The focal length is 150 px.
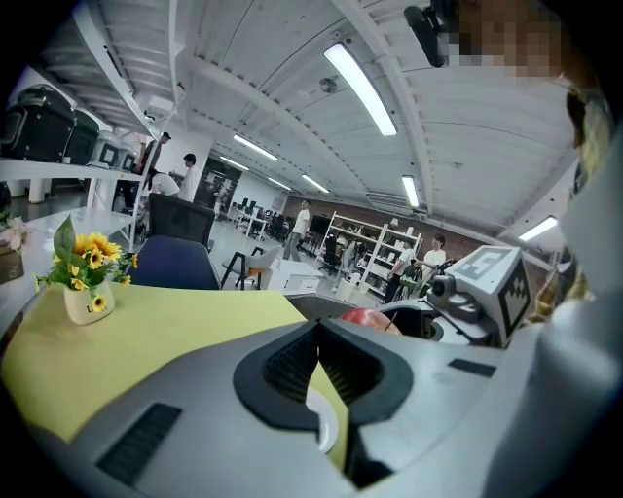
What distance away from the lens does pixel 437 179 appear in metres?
2.155

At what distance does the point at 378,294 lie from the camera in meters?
3.795

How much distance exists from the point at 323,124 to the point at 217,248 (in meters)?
3.221

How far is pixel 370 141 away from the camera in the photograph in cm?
217.3

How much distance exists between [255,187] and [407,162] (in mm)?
4397

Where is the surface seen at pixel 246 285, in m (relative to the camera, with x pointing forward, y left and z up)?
(1.937, 0.943, -0.538)

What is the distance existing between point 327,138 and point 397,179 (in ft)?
5.913

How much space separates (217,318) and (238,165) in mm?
5625

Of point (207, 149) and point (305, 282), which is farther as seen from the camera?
point (207, 149)

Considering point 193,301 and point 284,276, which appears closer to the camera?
point 193,301

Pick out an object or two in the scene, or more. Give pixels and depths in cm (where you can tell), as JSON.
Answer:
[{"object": "apple", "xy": [365, 316], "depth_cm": 12.6}, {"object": "plate", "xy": [323, 429]}]

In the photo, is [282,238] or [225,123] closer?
[225,123]

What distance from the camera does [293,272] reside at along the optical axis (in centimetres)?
202.9

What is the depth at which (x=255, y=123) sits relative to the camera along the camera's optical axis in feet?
8.513

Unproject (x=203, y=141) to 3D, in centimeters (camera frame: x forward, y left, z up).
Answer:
(353.0, 360.7, 350.3)

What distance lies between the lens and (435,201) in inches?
113.91

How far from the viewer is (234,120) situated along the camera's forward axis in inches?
102.03

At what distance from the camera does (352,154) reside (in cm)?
277.8
